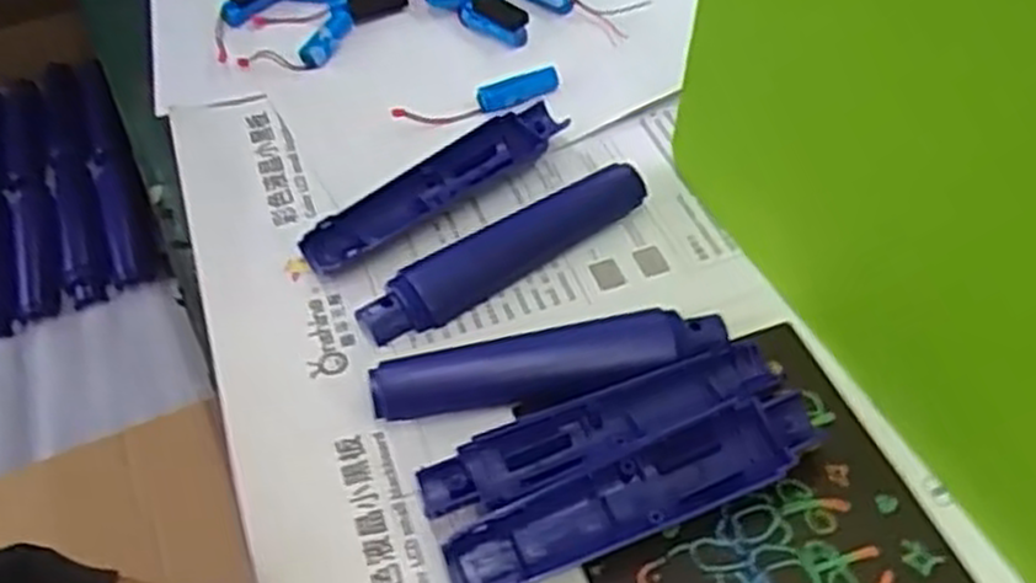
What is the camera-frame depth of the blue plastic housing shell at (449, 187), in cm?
54.8
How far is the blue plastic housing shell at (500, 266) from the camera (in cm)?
50.0
